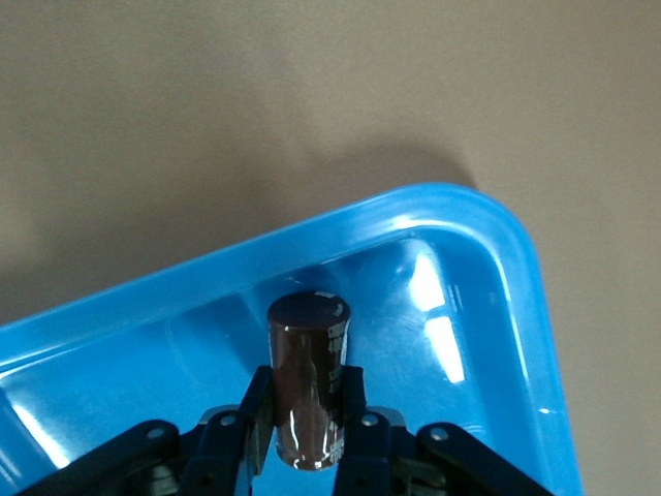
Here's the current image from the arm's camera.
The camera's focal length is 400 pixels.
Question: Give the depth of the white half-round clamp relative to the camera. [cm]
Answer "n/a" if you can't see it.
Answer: n/a

Question: The capacitor closer than 20 centimetres to the lens? Write 1 for yes and 0 for no. Answer "n/a" if you can't see it.
Answer: 1

Question: I'd like to know the distance between the surface at (218, 69) and the surface at (337, 441). [cm]
Answer: about 13.5 centimetres

